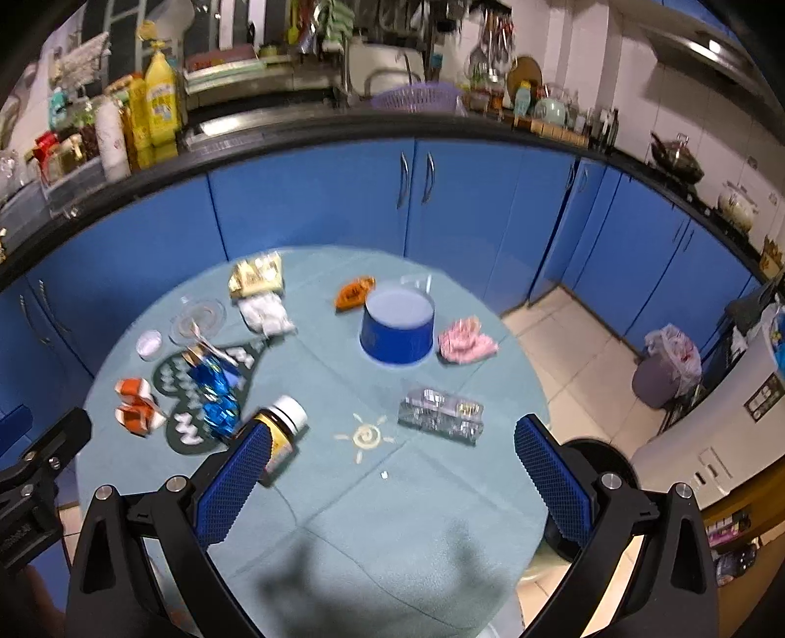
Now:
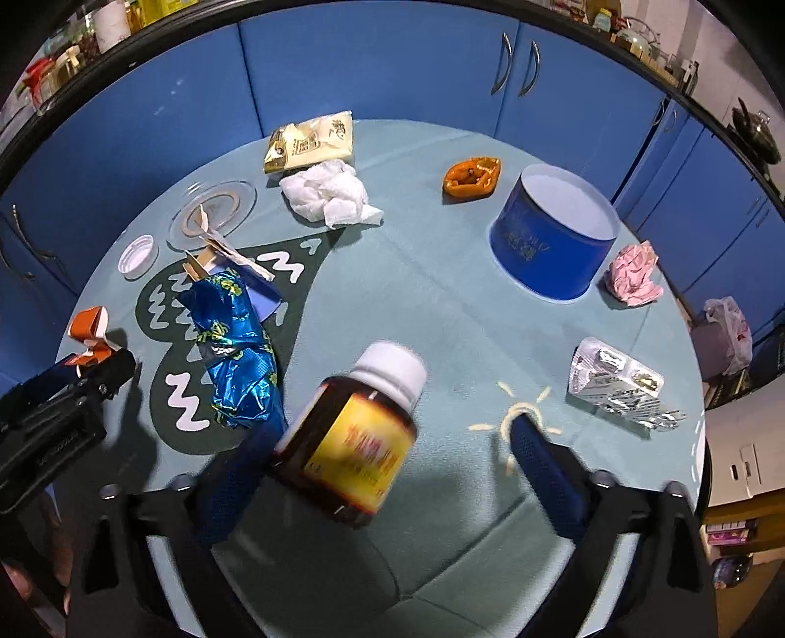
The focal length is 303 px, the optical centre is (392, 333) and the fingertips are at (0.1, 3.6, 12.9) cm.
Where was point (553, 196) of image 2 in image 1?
[390, 304]
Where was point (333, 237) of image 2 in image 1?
[269, 341]
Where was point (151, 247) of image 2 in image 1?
[159, 339]
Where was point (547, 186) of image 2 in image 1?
[386, 299]
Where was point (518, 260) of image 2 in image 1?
[371, 346]
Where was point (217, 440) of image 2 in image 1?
[207, 447]
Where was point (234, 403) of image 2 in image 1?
[217, 423]
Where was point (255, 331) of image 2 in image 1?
[227, 390]
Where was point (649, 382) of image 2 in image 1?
[468, 409]
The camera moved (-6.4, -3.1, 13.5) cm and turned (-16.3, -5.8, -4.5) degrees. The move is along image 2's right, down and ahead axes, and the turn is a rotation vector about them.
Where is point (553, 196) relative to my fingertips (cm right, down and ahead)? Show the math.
In image 1: (390, 304)
Lens distortion: too large to triangulate
Depth ≈ 14.4 cm
Right of the camera ≈ 9.4 cm
Down from the camera ≈ -8.0 cm
Offset = (right, down, depth) - fingertips = (9.4, -8.0, 14.4) - (0.1, 3.6, 12.9) = (9.3, -11.6, 1.5) cm
Between the fingers? no
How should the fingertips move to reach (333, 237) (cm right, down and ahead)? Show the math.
In image 1: (269, 341)
Lens distortion: too large to triangulate
Depth ≈ 18.7 cm
Right of the camera ≈ -3.8 cm
Down from the camera ≈ -6.2 cm
Offset = (right, down, depth) - fingertips = (-3.8, -6.2, 18.7) - (0.1, 3.6, 12.9) = (-3.9, -9.8, 5.8) cm
Between the fingers? no
